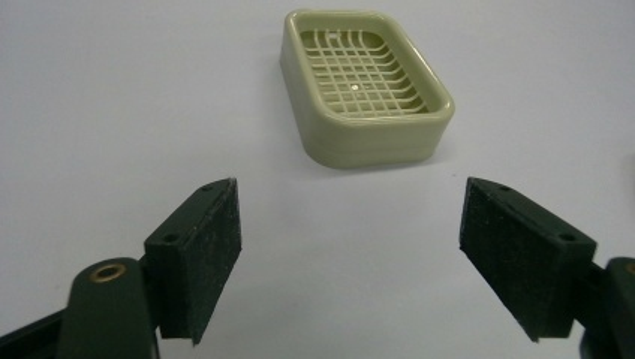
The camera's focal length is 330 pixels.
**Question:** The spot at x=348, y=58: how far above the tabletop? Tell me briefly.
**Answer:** Its height is 0.6 in.

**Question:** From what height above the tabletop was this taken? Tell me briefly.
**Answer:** It's 5.6 in up.

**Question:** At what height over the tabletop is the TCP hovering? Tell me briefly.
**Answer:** I'd estimate 1.9 in.

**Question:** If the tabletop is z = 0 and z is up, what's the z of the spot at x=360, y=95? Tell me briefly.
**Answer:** It's 0.6 in up.

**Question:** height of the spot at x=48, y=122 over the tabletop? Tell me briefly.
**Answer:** It's 0.0 in up.

